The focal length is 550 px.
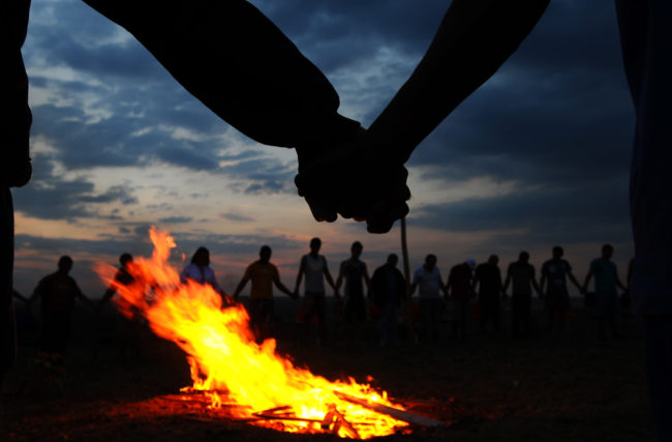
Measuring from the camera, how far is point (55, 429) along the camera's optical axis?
4.78 meters

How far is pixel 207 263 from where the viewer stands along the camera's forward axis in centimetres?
876

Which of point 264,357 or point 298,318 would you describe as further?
point 298,318

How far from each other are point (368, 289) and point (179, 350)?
3877 mm

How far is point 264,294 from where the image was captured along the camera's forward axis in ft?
31.6

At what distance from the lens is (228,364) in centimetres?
602

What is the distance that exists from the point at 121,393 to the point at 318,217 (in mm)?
6503

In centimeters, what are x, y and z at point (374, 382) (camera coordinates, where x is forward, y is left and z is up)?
(724, -51, -212)

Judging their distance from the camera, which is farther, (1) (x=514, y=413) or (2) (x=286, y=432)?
(1) (x=514, y=413)

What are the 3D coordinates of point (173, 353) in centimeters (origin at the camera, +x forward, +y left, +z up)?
(1067, 315, -256)

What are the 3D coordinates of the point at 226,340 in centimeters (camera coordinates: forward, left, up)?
(624, 124, -135)

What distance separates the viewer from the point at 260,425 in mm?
4672

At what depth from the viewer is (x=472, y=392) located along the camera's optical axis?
6.56 metres

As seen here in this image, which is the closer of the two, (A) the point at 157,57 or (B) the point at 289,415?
(A) the point at 157,57

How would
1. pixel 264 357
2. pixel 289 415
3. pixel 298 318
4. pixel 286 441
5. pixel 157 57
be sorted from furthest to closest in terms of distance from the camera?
pixel 298 318, pixel 264 357, pixel 289 415, pixel 286 441, pixel 157 57

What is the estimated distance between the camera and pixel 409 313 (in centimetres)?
1121

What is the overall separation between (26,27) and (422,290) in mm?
10828

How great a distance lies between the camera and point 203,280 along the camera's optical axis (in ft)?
28.0

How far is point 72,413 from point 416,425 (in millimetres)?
3347

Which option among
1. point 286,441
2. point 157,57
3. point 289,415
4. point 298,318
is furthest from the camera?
point 298,318

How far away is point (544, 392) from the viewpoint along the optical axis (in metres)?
6.27

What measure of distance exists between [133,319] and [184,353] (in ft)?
4.03

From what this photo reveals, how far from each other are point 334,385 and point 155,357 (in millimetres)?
5782
